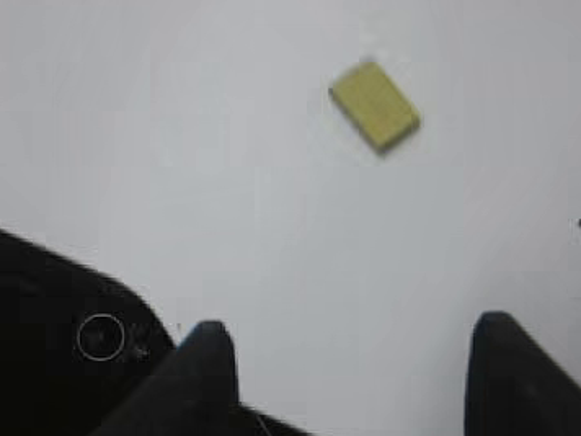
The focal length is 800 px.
<question>The eraser at pixel <376, 108> — depth? Answer in inches.</question>
<answer>11.7</answer>
<question>i need the depth for the surface at <565, 190>
Answer in inches.</question>
<answer>11.8</answer>
<question>Report the depth value at the surface at <64, 136>. Answer in inches.</question>
<answer>12.6</answer>
<question>In this picture, how far from the camera is the surface at <261, 69>? Answer in inches.</question>
<answer>12.4</answer>
<question>Find out if the surface at <428, 115> is farther than 20 inches from the camera
Write 1 for yes and 0 for no.</question>
<answer>0</answer>
<question>From the eraser at pixel <376, 108>, how far is the surface at <560, 177>? Answer in inches.</question>
<answer>3.0</answer>
